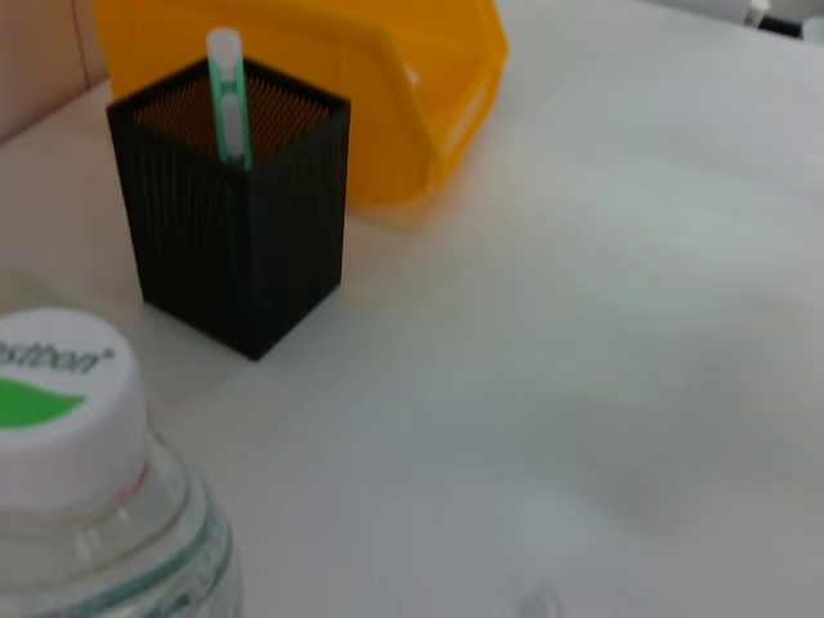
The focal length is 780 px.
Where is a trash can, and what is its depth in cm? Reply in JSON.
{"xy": [336, 77], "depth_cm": 40.0}
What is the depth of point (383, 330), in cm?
38.9
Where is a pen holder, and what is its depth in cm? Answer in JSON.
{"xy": [238, 219], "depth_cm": 30.9}
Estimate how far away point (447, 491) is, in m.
0.324
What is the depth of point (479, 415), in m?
0.355
